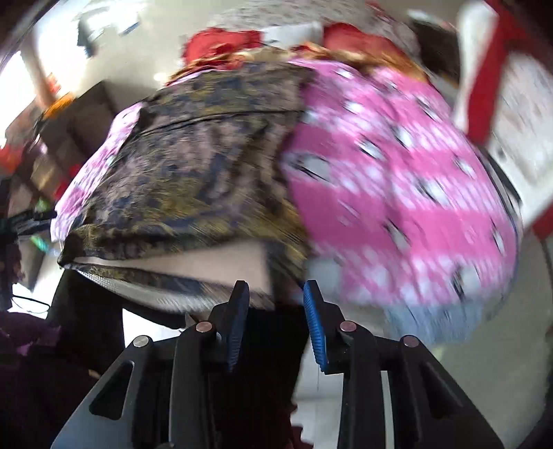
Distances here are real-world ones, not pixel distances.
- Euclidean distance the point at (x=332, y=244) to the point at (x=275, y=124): 21.7 cm
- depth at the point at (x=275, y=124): 30.7 cm
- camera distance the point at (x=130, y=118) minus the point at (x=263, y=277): 31.7 cm
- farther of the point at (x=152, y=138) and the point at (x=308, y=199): the point at (x=152, y=138)
